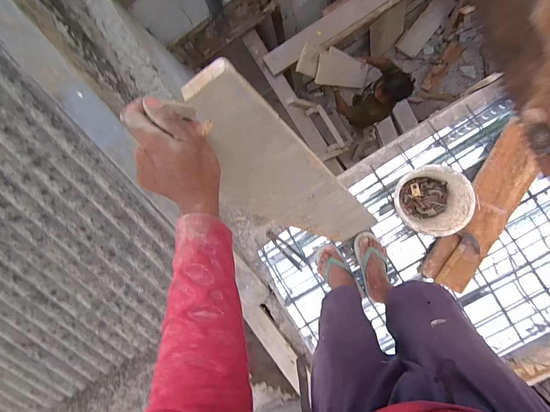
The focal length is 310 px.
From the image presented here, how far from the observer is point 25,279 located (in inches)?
50.56

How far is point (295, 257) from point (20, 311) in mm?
1197

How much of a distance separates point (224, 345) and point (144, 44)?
1.530 meters

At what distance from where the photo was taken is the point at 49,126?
1048 mm

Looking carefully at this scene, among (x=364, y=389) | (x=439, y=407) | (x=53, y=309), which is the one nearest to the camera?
(x=439, y=407)

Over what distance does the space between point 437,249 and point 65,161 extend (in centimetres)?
140.8

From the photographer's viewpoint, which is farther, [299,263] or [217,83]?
[299,263]

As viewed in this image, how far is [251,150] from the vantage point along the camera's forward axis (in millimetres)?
437

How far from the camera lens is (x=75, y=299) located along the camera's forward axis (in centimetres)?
133.6

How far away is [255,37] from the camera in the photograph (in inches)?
87.56

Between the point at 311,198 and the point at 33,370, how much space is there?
5.385 ft

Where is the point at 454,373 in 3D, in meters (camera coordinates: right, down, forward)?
(0.279, 0.261, 0.484)

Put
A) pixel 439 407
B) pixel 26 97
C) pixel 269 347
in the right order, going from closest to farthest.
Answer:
1. pixel 439 407
2. pixel 26 97
3. pixel 269 347

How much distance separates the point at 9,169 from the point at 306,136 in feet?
5.837

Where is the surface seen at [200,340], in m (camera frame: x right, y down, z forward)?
(-0.074, 0.134, 0.309)

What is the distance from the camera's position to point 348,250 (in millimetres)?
1300

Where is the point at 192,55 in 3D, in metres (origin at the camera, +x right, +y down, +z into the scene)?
(-0.563, -1.033, 2.130)

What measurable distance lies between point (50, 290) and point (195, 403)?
1.380 m

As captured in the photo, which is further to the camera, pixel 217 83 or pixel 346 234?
pixel 346 234

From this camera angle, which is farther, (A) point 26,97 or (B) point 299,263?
(B) point 299,263

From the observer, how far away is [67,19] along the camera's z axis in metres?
1.102

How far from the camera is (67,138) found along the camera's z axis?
106.9 centimetres

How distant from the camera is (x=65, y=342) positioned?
56.69 inches
